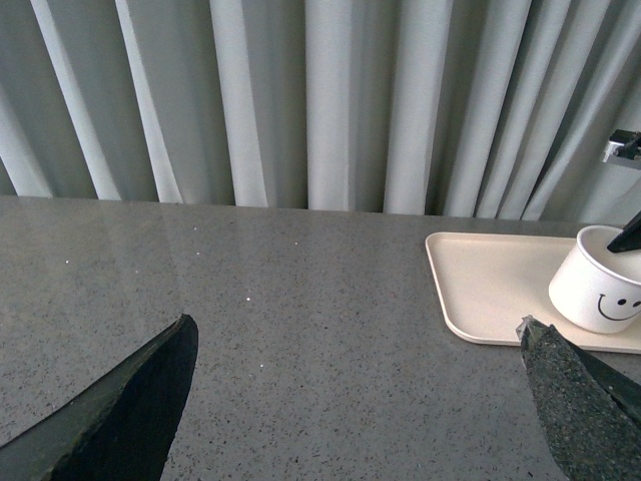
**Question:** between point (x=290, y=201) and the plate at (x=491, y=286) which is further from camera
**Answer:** point (x=290, y=201)

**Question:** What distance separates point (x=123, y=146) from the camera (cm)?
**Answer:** 68.4 centimetres

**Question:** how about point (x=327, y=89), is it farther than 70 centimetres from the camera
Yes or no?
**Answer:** no

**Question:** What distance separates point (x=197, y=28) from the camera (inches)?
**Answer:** 22.6 inches

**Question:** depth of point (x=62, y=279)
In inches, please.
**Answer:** 20.5 inches

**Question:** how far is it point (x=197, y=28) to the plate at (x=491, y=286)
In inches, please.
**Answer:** 21.4 inches

